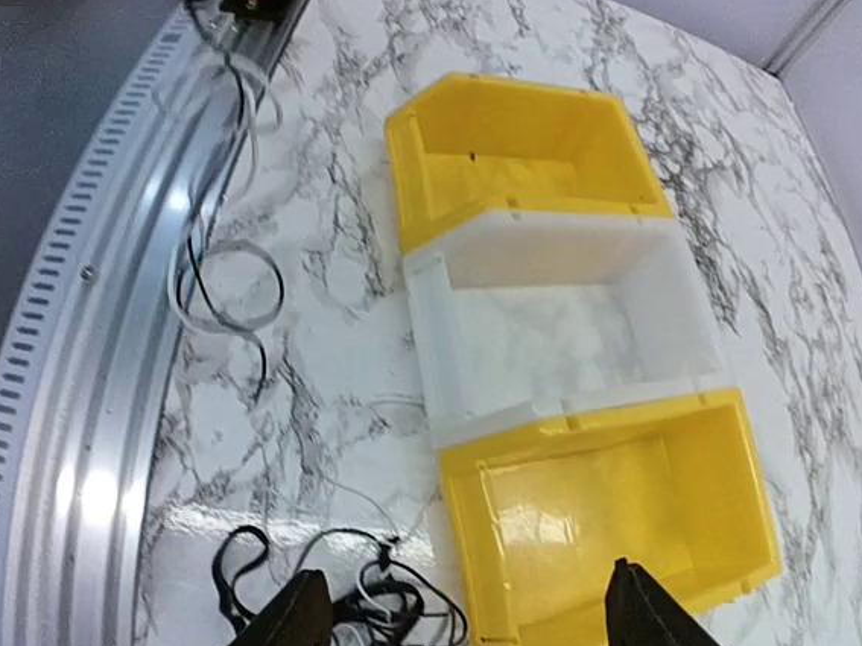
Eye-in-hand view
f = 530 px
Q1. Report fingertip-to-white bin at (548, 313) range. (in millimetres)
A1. 284 mm

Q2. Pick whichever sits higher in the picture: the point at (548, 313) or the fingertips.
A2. the point at (548, 313)

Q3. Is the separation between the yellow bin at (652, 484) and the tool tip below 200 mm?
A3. no

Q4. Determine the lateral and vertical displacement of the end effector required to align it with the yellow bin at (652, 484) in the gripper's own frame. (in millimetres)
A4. right by 127 mm, down by 151 mm

